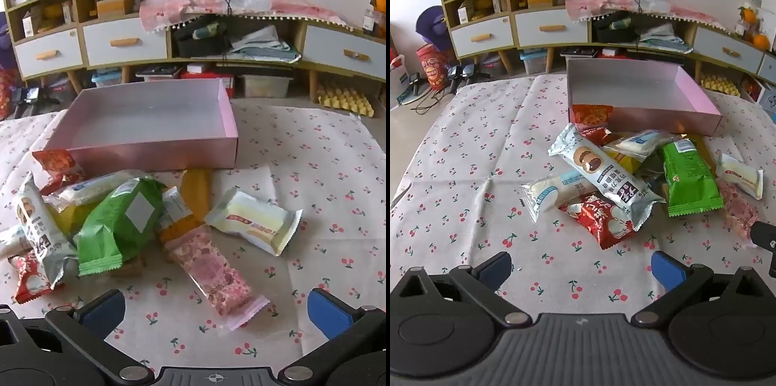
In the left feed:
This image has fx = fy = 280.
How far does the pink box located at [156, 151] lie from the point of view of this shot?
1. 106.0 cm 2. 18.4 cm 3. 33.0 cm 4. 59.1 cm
3.

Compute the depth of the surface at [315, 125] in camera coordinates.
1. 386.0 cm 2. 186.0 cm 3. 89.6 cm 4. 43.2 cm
4.

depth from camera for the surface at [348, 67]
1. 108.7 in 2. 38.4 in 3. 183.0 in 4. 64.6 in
2.

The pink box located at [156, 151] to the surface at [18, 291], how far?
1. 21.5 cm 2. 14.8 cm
1.

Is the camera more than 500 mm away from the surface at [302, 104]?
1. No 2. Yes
2.

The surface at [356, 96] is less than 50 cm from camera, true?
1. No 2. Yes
1.

